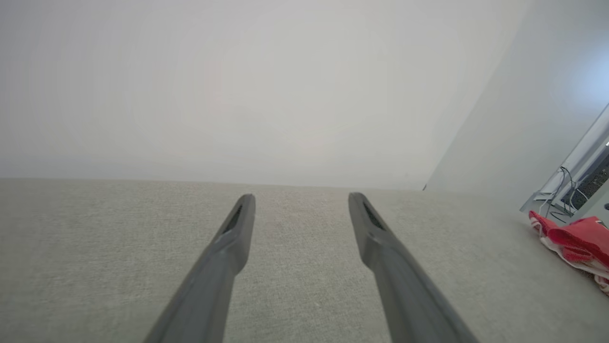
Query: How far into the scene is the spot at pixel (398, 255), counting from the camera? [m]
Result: roughly 0.070 m
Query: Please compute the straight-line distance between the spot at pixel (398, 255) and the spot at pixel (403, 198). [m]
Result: roughly 0.373 m
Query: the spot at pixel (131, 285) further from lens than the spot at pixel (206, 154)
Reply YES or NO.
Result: NO
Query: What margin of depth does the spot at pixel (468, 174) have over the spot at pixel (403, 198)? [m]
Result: roughly 0.405 m
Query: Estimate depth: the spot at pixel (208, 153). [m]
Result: roughly 0.431 m
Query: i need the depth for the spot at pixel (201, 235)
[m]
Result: roughly 0.220 m
